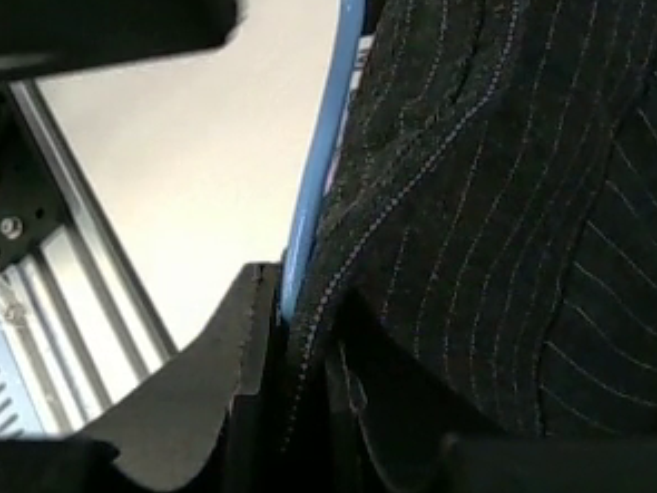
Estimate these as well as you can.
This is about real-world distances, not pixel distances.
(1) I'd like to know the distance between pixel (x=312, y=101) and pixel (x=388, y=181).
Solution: 378 mm
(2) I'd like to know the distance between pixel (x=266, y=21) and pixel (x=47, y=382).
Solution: 251 mm
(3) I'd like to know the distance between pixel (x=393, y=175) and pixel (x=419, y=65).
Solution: 21 mm
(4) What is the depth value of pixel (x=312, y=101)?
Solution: 484 mm
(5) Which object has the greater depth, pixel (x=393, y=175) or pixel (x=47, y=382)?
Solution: Pixel (x=47, y=382)
